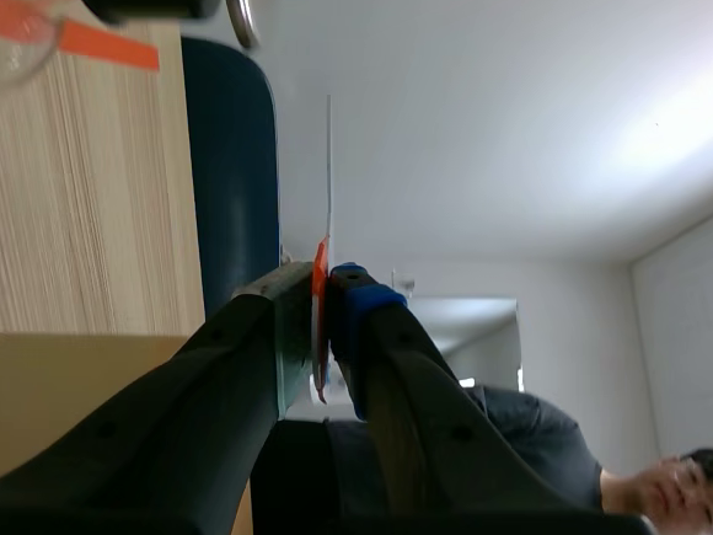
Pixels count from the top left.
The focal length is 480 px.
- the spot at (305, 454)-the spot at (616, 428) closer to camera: The spot at (305, 454)
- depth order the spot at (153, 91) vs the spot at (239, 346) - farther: The spot at (153, 91)
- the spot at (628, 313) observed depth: 2.66 m
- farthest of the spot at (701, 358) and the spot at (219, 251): The spot at (701, 358)
